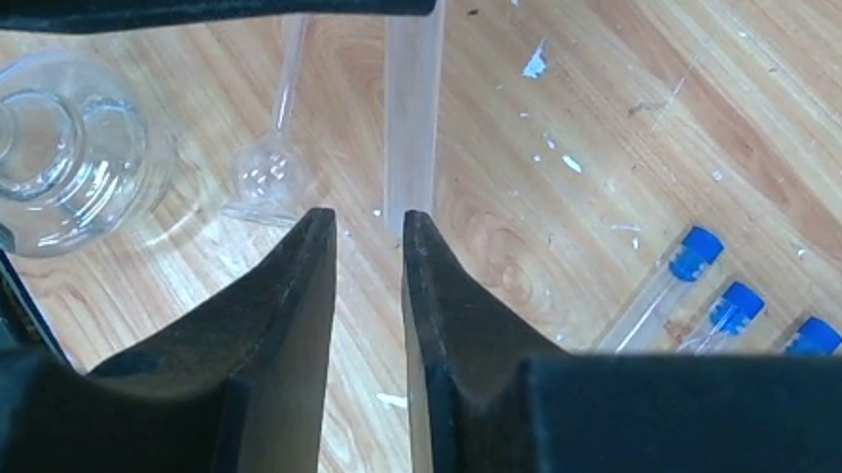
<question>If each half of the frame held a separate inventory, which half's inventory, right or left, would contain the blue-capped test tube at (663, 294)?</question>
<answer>right</answer>
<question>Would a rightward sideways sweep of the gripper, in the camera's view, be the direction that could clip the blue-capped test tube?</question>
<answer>yes</answer>
